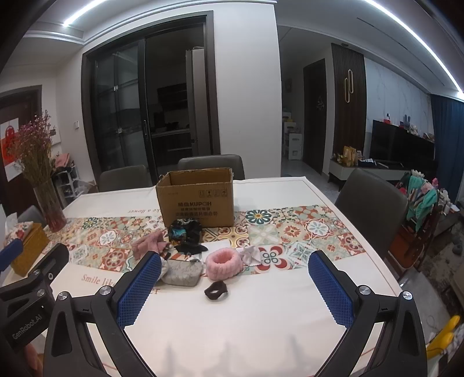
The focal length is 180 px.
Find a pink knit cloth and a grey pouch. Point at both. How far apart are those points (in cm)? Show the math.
Pink knit cloth: at (224, 263), depth ≈ 37.1 cm
Grey pouch: at (182, 273), depth ≈ 38.0 cm
Difference across the image ≈ 10.4 cm
Depth difference = 38.0 - 37.1 = 0.9 cm
Total distance = √(difference across the image² + depth difference²) = √(10.4² + 0.9²) = 10.4 cm
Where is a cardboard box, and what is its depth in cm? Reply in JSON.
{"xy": [202, 195], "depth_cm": 50.7}
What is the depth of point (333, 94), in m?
2.054
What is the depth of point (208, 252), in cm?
46.2
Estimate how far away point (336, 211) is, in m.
0.604
